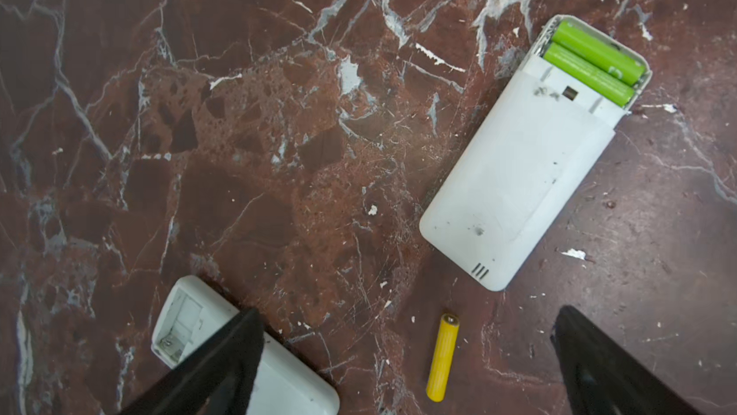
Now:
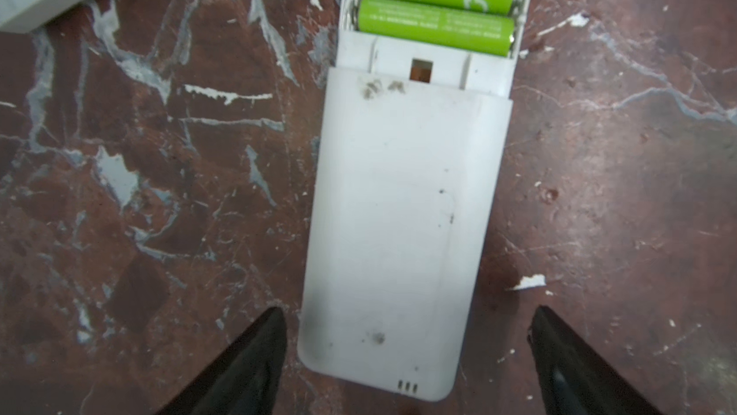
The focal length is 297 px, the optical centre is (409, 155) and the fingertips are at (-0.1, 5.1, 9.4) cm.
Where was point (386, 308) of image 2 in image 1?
[492, 215]
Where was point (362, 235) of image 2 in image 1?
[496, 167]
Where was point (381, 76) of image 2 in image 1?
[547, 87]
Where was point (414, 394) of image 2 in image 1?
[479, 280]
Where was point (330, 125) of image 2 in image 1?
[504, 99]
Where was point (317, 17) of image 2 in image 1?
[513, 40]
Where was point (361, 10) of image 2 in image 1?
[549, 48]
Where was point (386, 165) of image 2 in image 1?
[529, 135]
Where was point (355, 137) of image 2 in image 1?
[518, 112]
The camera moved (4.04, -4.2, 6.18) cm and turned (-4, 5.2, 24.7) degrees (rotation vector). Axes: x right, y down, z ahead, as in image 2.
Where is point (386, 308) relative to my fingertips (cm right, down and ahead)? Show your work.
In image 1: (492, 215)
Lens distortion: small
With the camera's turn undone = (492, 215) rotated by (4, -5.2, -24.7) degrees = (476, 160)
Shift in y = 160 − 308 = -148 px
Pixels from centre = 160 − 155 = 5 px
Depth = (focal length × move down − pixels from centre × move ahead) / shift = (297 × (-4.2) − 5 × 6.18) / (-148) = (-1247.4 − 30.9) / (-148) = -1278.3 / (-148) = 8.6 cm
Right of the camera ≈ -0.7 cm
Down from the camera ≈ 4.2 cm
From the fingertips = (right, down, depth) − fingertips = (-0.7, 4.2, 8.6) − (-0.1, 5.1, 9.4) = (-0.6, -0.9, -0.8) cm
Between the fingers? maybe
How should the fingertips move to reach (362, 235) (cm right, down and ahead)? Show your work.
In image 1: (496, 167)
Lens distortion: small
With the camera's turn undone = (496, 167) rotated by (4, -5.2, -24.7) degrees = (461, 116)
Shift in y = 116 − 235 = -119 px
Pixels from centre = 116 − 155 = -39 px
Depth = (focal length × move down − pixels from centre × move ahead) / shift = (297 × (-4.2) − (-39) × 6.18) / (-119) = (-1247.4 − (-241.02)) / (-119) = -1006.38 / (-119) = 8.5 cm
Right of the camera = (x − centre x) × depth / focal length = (362 − 409) × 8.5 / 297 = -1.3 cm
Down from the camera = (y − centre y) × depth / focal length = (235 − 155) × 8.5 / 297 = 2.3 cm
From the fingertips = (right, down, depth) − fingertips = (-1.3, 2.3, 8.5) − (-0.1, 5.1, 9.4) = (-1.2, -2.8, -0.9) cm
Between the fingers? no
